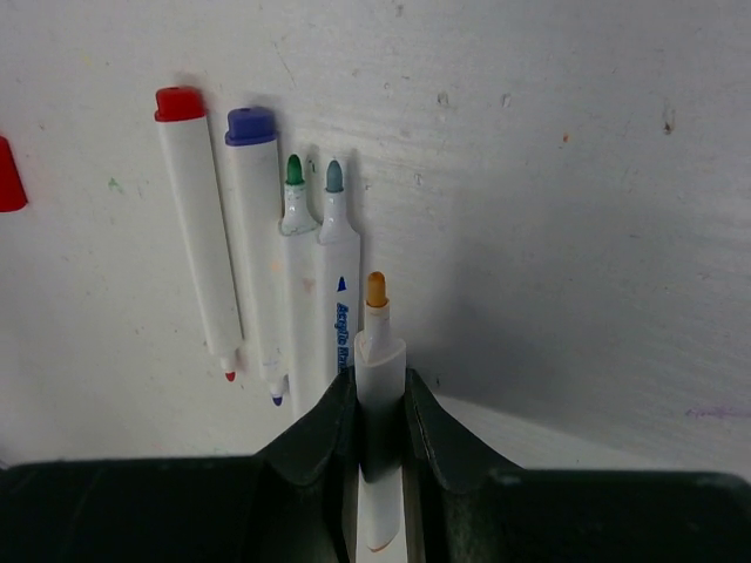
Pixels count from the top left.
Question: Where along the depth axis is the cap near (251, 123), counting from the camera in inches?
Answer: 4.5 inches

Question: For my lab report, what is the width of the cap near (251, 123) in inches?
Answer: 0.4 inches

